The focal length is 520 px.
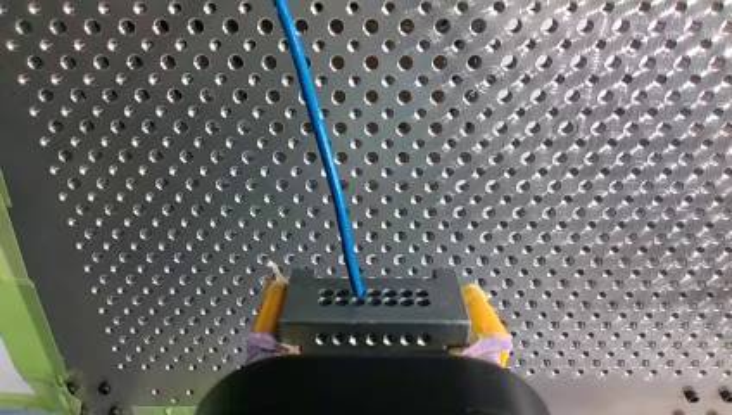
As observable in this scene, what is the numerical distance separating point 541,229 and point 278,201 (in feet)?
0.580

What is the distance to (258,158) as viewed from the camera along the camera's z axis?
32.9 cm

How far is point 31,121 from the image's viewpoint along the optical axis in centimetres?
32.0

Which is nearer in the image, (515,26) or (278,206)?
(515,26)

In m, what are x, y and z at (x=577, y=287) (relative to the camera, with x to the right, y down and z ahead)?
(0.150, 0.047, 0.374)

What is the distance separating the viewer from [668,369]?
1.353 feet

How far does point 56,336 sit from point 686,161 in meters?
0.470

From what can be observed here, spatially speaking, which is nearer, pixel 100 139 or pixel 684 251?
pixel 100 139

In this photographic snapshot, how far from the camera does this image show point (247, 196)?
343mm

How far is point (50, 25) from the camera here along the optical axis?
0.291 m

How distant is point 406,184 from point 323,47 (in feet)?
0.331

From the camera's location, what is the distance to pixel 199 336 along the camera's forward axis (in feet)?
1.337

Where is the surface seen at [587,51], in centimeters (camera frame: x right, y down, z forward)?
(12.3, -9.6, 29.3)

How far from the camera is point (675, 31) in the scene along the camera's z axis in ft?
0.939

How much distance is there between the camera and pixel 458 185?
341mm

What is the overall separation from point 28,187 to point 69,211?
0.029 metres

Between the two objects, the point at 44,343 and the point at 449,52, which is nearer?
the point at 449,52
